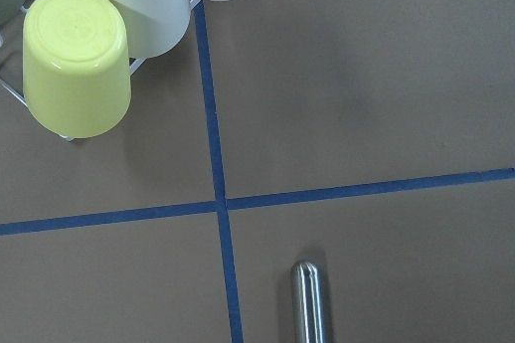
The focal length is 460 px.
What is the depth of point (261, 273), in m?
0.403
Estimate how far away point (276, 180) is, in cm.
41.1
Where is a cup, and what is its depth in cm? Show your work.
Pixel: (76, 74)
Opposite edges: (23, 62), (128, 62)
Size in pixels = 128 − 23 = 105 px
Physical size ≈ 6.2 cm
Depth = focal length × physical size ÷ size in pixels = 460 × 6.2 ÷ 105 = 27.2 cm
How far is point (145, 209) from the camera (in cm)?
40.8
